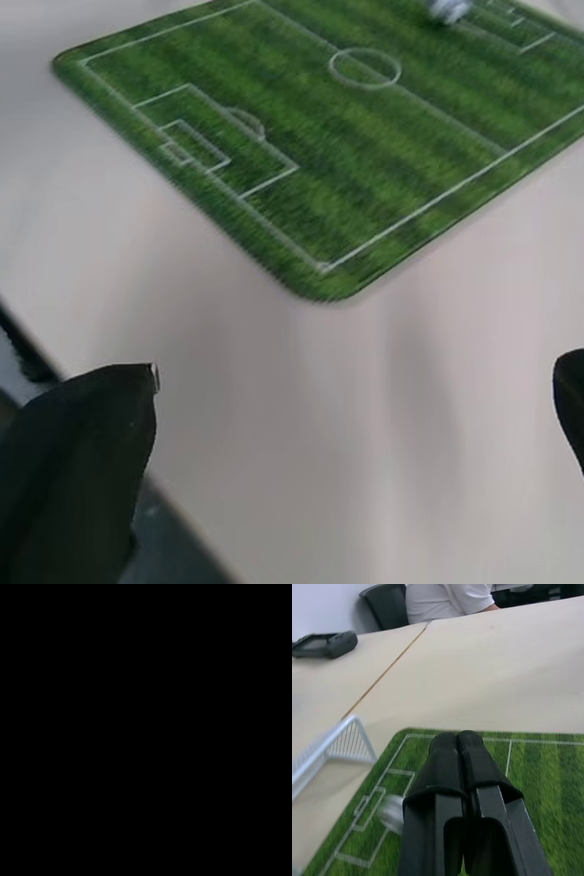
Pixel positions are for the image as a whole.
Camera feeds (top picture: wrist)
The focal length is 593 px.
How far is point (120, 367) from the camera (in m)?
0.094
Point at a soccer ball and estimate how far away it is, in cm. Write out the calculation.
Location: (450, 0)
Opposite edges: (423, 1), (471, 1)
Span in pixels = 471 - 423 = 48 px
Actual span ≈ 2.6 cm
Distance = focal length × actual span / span in pixels = 593 × 2.6 / 48 = 32.1 cm
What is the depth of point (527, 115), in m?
0.273
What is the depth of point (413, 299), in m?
0.204
